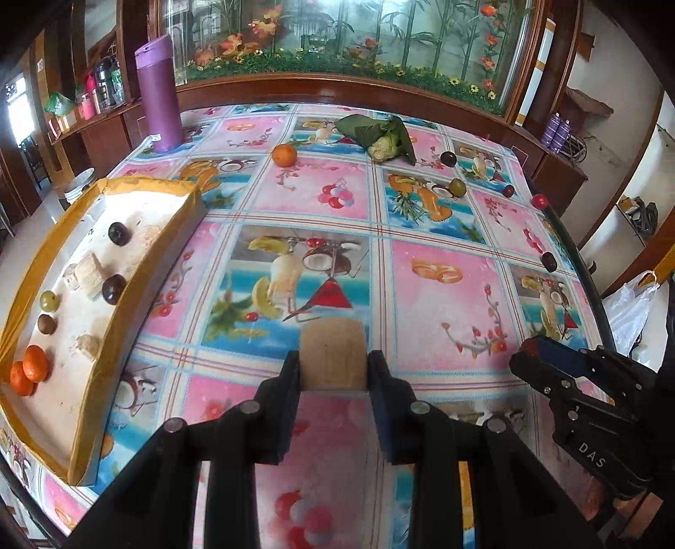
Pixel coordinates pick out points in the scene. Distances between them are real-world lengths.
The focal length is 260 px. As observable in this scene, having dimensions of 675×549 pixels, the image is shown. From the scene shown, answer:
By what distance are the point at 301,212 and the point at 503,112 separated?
4.442 ft

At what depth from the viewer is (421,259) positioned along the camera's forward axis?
23.2 cm

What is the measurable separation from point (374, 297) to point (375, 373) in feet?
0.365

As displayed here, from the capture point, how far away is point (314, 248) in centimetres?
22.6

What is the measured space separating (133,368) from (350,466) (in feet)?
0.560

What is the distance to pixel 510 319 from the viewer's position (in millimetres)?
205

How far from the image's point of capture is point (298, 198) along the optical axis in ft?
0.873

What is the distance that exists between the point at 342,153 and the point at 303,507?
1.315 ft

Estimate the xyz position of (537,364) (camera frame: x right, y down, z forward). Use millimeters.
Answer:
(132, 47, 124)

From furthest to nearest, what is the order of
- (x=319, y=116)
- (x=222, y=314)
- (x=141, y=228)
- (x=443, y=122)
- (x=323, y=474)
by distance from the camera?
(x=443, y=122), (x=319, y=116), (x=141, y=228), (x=222, y=314), (x=323, y=474)

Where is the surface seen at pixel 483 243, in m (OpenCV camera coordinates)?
(0.173, -0.054, 0.260)

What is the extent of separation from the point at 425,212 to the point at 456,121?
1.081 metres

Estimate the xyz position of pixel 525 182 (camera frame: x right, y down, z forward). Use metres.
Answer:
(0.382, -0.217, 0.378)

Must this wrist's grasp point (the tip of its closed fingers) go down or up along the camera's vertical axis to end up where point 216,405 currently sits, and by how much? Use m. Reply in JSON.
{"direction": "down", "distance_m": 0.040}

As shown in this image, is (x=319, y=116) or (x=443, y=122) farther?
(x=443, y=122)

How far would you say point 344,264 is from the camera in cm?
22.0

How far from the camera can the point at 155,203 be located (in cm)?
23.5

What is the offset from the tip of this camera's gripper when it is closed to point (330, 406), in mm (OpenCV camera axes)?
(-2, 39, 25)

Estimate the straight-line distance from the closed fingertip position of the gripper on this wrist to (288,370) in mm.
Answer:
35

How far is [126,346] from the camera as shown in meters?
0.142

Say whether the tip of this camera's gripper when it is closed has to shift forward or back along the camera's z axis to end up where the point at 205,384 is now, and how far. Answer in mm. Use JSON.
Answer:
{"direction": "forward", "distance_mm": 22}

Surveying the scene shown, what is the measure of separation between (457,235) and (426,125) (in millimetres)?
297

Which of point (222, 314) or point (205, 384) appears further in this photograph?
point (222, 314)

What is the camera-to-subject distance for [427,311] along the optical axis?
0.203 meters

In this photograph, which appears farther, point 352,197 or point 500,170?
point 500,170

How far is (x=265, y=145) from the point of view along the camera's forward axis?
0.339 meters

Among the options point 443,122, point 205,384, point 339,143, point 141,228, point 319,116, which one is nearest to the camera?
point 205,384
